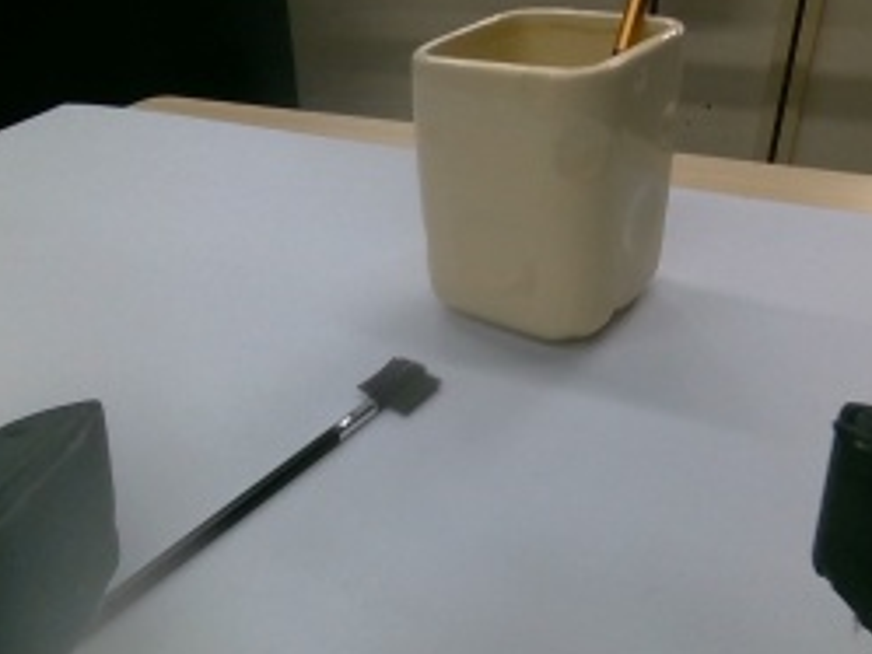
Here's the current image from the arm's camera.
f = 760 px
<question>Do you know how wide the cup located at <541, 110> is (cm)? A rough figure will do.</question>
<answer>roughly 9 cm</answer>
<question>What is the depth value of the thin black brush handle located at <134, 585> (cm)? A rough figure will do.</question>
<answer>Its depth is about 23 cm.</answer>
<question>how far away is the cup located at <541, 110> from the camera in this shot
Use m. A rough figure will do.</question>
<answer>That's 0.25 m.</answer>
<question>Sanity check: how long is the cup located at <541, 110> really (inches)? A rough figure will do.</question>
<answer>Around 5 in, longest side.</answer>
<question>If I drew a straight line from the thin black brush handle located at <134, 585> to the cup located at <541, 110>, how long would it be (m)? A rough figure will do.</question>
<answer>roughly 0.20 m</answer>
